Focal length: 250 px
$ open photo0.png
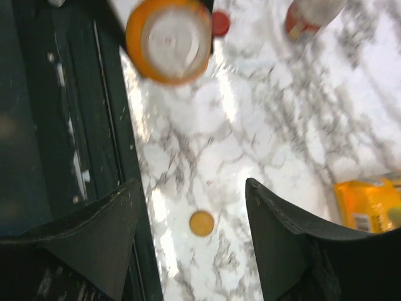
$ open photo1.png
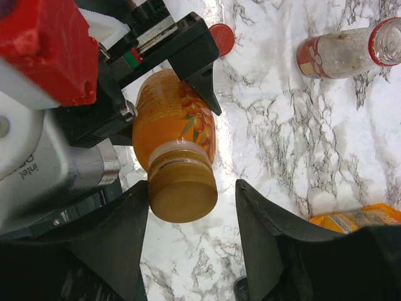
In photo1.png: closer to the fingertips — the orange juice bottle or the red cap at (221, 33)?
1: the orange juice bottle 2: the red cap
1
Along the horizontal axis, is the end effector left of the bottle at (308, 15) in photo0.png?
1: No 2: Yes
2
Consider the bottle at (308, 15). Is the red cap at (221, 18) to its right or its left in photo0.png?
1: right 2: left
2
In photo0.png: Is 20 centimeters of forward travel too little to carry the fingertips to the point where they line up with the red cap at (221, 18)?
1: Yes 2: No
1
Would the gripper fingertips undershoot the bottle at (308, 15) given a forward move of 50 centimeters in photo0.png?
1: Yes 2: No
2
